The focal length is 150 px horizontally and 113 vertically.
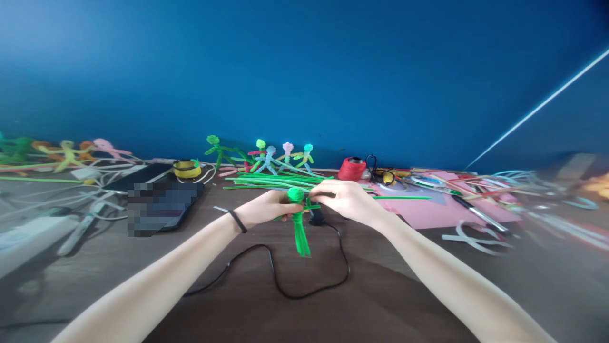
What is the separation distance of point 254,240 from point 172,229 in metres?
0.157

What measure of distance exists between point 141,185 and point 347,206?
1.677 feet

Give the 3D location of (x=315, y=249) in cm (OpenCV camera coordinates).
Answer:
(3.1, 18.3, 27.5)

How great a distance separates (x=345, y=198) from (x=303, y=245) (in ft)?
0.400

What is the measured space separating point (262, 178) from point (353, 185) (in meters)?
0.284

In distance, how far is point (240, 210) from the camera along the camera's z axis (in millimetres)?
208

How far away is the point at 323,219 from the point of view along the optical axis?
1.047 feet

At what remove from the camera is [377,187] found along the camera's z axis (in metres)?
0.458

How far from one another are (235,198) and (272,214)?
0.673ft

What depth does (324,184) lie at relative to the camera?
238 mm

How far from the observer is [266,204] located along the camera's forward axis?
0.720 feet

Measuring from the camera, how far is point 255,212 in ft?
0.674

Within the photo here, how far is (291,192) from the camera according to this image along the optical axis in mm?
249

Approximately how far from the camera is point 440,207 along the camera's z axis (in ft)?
1.288

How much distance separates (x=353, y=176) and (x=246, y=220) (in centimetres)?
34.7

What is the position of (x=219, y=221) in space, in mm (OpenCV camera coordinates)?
(-102, 83, 195)

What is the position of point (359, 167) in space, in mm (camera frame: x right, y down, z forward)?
(173, -21, 434)

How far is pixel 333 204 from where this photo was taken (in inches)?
9.12
